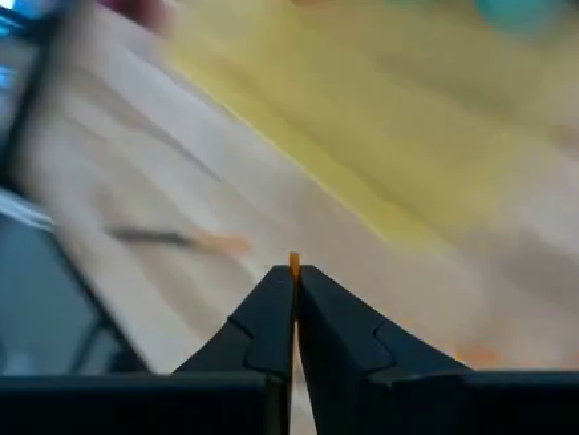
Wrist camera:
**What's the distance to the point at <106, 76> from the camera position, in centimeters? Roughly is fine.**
Around 47 centimeters.

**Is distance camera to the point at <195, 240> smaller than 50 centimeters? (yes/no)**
Yes.

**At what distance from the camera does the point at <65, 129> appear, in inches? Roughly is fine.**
Around 20 inches.

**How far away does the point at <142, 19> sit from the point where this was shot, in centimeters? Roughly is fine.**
Around 43 centimeters.

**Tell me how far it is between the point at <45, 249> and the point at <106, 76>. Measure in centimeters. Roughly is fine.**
Around 22 centimeters.

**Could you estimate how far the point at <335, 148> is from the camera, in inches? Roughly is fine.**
Around 12 inches.

